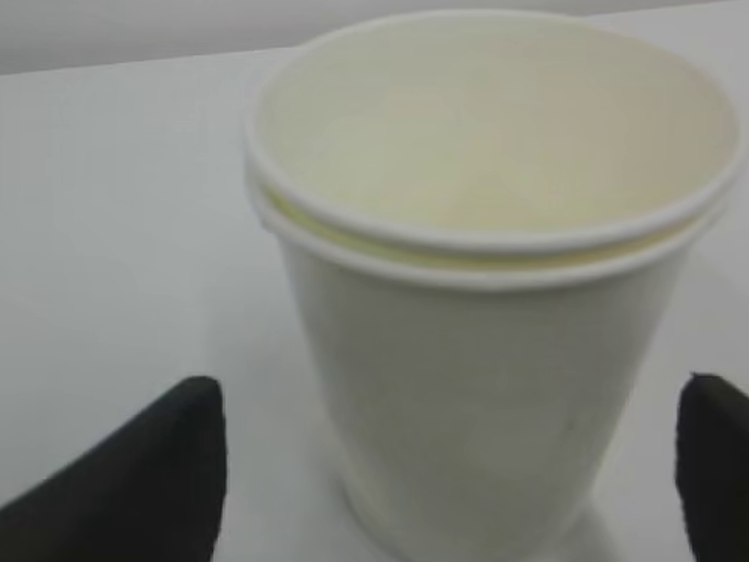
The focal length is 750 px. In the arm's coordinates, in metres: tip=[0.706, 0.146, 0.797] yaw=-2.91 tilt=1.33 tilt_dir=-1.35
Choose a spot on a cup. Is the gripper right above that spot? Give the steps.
Cup: at (485, 188)
Spot straight below the gripper: (444, 516)
Gap right in the picture ≈ 0.005 m
Gap up in the picture ≈ 0.049 m
Picture right, in the arm's axes = (cos(yaw), sin(yaw)) = (cos(-2.91), sin(-2.91)) = (-0.973, -0.230)
Picture up, in the arm's axes = (-sin(yaw), cos(yaw)) = (0.230, -0.973)
Move = gap right × picture right + gap up × picture up = 0.005 × (-0.973, -0.230) + 0.049 × (0.230, -0.973) = (0.006, -0.049) m
Goal = tip + move = (0.706, 0.146) + (0.006, -0.049) = (0.712, 0.097) m
Length of the move = √(0.006² + (-0.049)²) = 0.049 m
Lined up (within 0.02 m)? 0.049 ≥ 0.02, so no
